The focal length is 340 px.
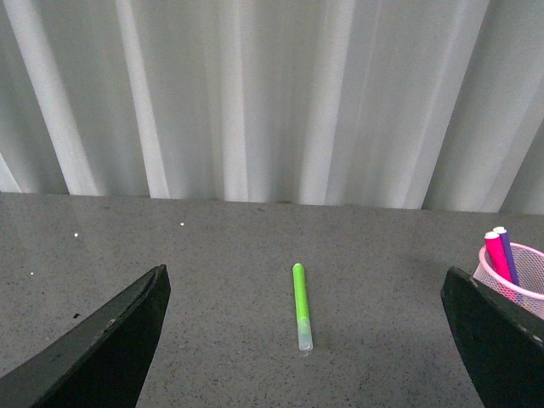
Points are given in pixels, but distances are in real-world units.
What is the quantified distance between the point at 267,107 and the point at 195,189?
227mm

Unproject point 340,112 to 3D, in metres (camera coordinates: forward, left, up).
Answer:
(0.549, -0.111, 0.156)

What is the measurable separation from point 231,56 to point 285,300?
0.360 meters

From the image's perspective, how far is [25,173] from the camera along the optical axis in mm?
648

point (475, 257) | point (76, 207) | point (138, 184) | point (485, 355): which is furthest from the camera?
point (138, 184)

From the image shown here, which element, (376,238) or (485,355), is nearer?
(485,355)

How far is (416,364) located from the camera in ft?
1.221

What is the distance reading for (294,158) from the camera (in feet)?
2.120

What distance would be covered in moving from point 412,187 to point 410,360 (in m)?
0.350

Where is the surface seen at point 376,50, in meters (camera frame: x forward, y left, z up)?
(0.541, -0.168, 0.254)

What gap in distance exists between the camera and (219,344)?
384mm

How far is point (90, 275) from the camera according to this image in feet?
1.544

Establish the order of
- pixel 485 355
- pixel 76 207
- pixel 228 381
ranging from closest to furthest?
pixel 485 355 → pixel 228 381 → pixel 76 207

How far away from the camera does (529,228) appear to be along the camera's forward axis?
0.626 meters

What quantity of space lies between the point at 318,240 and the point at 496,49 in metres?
0.412

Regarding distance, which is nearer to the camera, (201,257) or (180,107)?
(201,257)

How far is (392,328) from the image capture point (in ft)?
1.355

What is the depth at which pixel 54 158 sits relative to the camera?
2.139 feet

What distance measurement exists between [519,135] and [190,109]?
56.8 cm

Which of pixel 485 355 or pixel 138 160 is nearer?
pixel 485 355

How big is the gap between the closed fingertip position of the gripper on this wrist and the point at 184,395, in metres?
0.298

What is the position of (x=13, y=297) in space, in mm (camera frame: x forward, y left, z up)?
(434, 334, -114)

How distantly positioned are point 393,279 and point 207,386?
294mm

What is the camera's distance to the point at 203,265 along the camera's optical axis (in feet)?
1.631

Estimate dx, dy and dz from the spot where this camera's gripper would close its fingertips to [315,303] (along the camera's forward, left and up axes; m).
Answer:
(0.342, -0.049, -0.102)

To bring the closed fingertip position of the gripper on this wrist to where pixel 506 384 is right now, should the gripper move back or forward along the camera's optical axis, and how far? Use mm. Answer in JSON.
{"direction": "back", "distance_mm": 26}

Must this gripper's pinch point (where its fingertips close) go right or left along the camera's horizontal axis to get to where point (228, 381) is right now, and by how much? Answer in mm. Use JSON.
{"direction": "left", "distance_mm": 54}
